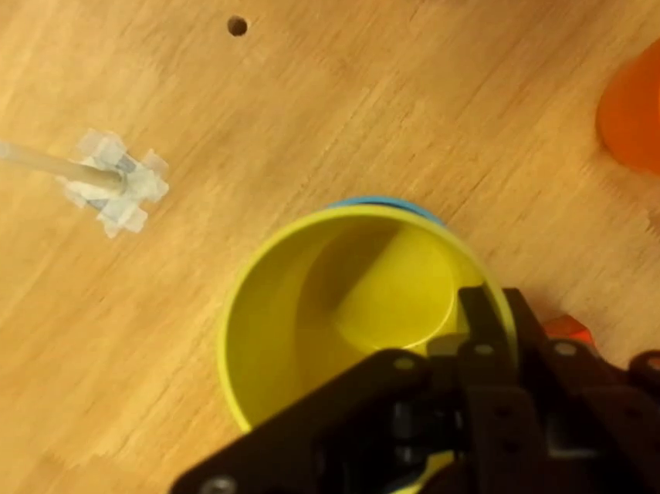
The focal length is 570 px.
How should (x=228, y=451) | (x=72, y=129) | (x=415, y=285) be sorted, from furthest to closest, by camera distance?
(x=72, y=129), (x=415, y=285), (x=228, y=451)

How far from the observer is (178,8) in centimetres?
28.6

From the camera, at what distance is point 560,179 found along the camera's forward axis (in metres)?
0.284

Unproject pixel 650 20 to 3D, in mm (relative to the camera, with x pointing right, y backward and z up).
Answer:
(159, -271, 113)

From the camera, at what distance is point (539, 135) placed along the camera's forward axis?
28.2 centimetres

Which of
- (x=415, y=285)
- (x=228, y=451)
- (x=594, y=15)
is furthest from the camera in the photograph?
(x=594, y=15)

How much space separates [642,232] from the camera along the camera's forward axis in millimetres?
285

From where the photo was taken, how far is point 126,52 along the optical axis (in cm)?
29.0

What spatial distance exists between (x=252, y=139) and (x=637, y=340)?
0.757 feet

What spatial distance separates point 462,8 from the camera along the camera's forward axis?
277 millimetres

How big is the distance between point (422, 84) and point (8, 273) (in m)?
0.233

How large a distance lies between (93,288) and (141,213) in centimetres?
4.7

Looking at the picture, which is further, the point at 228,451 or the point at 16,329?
the point at 16,329

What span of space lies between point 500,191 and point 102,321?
219 mm

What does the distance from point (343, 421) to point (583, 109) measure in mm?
241

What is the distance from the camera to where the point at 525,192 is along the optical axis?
0.286 meters

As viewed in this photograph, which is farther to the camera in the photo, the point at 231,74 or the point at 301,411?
the point at 231,74

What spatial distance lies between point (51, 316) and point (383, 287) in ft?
0.637

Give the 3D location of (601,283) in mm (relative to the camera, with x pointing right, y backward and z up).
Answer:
(145, -290, -20)

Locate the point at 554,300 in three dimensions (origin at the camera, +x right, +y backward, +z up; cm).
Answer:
(12.0, -29.3, -2.8)

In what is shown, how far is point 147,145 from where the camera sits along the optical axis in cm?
29.6

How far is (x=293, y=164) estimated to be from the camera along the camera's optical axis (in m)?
0.292

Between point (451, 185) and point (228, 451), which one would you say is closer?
point (228, 451)
